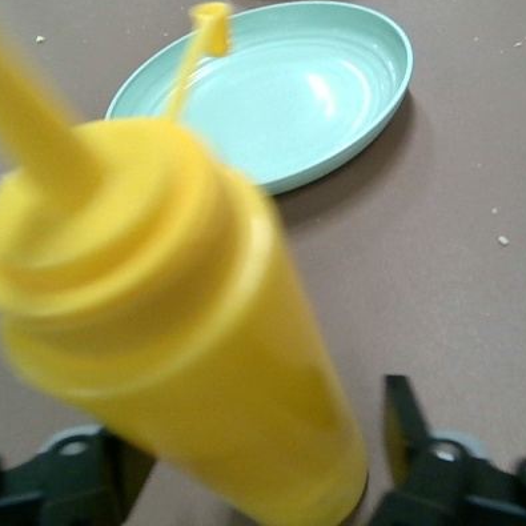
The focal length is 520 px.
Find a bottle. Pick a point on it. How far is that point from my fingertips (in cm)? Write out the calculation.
Where the fingertips would meet: at (278, 396), depth ≈ 16.4 cm
Bottle: at (129, 265), depth ≈ 6.7 cm
Ahead = object depth - fingertip depth = 6.7 - 16.4 = -9.7 cm
Right of the fingertips ≈ -1.3 cm
Down from the fingertips ≈ -5.2 cm
Total distance = √(ahead² + right² + down²) = √((-9.7)² + (-1.3)² + (-5.2)²) = 11.1 cm
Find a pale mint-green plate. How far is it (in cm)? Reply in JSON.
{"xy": [310, 83], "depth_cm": 34.8}
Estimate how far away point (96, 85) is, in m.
0.423
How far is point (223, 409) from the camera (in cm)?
8.6
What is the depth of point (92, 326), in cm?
6.8
